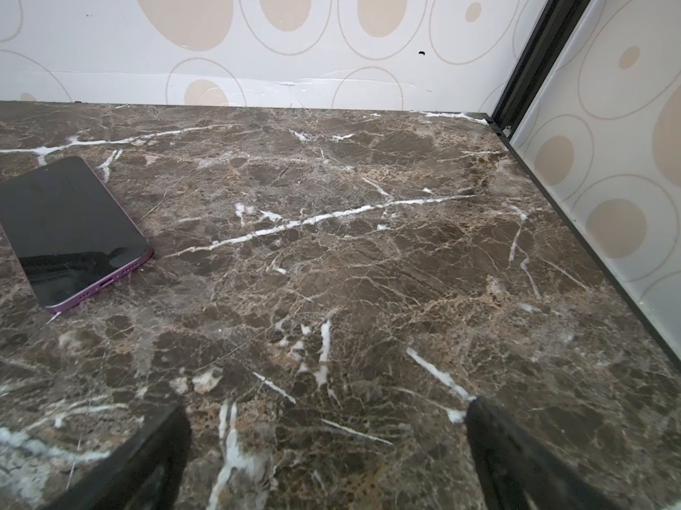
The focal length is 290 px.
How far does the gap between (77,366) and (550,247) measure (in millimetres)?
352

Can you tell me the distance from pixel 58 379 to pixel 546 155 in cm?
51.9

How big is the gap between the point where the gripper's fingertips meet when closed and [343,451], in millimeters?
72

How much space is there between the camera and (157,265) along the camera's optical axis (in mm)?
205

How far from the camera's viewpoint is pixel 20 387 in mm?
151

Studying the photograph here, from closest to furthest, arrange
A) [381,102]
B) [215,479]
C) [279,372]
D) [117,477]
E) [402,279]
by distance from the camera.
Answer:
[117,477], [215,479], [279,372], [402,279], [381,102]

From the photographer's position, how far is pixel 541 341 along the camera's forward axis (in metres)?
0.199

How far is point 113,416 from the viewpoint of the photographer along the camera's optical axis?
0.148 meters

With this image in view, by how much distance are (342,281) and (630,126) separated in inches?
12.72

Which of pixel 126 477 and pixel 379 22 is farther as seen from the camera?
pixel 379 22

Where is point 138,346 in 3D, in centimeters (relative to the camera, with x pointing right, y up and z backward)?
(-12.4, -5.2, -17.0)

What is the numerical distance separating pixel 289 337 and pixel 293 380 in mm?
25

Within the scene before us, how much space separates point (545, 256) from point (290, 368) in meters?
0.224

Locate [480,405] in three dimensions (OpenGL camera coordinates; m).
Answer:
(0.043, -0.043, -0.089)

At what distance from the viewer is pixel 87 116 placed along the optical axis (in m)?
0.310

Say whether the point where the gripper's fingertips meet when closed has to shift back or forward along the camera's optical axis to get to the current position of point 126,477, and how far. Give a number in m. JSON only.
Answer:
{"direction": "back", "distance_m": 0.030}

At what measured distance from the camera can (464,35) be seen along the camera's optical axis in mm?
356

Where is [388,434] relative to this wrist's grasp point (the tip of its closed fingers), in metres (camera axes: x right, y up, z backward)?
(0.031, -0.041, -0.062)

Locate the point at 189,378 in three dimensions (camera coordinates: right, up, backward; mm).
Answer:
(-87, -67, -162)

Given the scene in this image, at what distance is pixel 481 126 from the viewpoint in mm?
368

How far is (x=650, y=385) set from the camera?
18.8cm

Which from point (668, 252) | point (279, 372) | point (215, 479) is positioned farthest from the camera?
point (668, 252)

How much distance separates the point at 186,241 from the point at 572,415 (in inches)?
10.98

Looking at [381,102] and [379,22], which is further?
[381,102]

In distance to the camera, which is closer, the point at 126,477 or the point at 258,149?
the point at 126,477

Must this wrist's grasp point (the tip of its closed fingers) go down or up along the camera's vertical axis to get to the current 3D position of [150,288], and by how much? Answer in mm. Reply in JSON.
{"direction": "up", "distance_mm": 28}

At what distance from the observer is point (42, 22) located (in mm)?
303
